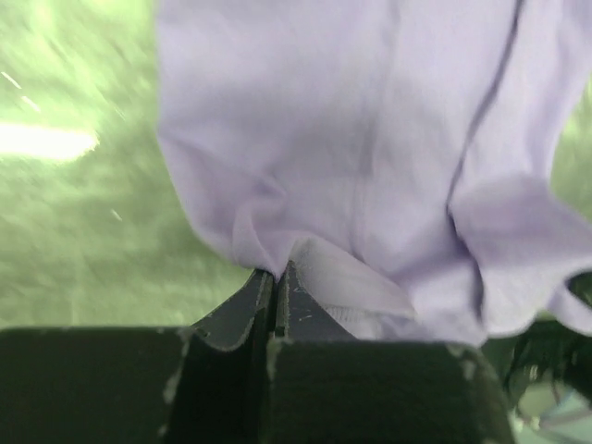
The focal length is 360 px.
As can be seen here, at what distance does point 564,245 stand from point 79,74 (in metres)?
0.268

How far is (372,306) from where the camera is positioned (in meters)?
0.185

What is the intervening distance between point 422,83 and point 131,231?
18.3cm

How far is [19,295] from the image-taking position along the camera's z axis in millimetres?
184

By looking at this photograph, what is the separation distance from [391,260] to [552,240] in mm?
95

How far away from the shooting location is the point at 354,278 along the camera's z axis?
0.174 metres

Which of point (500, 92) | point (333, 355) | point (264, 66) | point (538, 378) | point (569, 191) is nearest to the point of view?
point (333, 355)

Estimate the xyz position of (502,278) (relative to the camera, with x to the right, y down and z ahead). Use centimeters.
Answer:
(12.7, 3.3, 21.9)

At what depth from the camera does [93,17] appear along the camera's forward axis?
14.8cm

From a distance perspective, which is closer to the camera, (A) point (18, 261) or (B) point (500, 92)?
(A) point (18, 261)

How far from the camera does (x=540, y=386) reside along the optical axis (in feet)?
1.312

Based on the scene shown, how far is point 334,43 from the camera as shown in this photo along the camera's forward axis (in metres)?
0.185

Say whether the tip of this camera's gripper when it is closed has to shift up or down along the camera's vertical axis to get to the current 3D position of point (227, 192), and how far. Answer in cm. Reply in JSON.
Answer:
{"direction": "up", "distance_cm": 3.4}

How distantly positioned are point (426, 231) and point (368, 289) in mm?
91

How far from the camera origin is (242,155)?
0.630 feet

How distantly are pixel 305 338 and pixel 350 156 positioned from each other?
191mm

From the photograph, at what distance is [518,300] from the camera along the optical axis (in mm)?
220

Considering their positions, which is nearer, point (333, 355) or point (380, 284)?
point (333, 355)

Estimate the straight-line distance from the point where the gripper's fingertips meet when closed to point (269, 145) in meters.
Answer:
0.076

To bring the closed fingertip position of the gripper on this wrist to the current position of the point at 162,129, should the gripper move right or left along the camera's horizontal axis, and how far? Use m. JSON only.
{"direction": "left", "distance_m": 0.058}

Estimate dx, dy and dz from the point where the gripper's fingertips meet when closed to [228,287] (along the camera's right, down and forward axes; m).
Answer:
(-0.035, 0.021, 0.074)

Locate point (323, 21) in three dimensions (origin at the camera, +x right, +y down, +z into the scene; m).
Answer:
(0.014, -0.101, 0.179)

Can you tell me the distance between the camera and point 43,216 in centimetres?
17.3

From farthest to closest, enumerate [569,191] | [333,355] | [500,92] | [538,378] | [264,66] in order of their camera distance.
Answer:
[538,378] > [569,191] > [500,92] > [264,66] > [333,355]

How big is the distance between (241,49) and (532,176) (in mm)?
215

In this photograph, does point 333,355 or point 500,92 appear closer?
point 333,355

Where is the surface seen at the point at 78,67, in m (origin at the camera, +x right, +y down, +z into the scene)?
(-0.093, -0.068, 0.154)
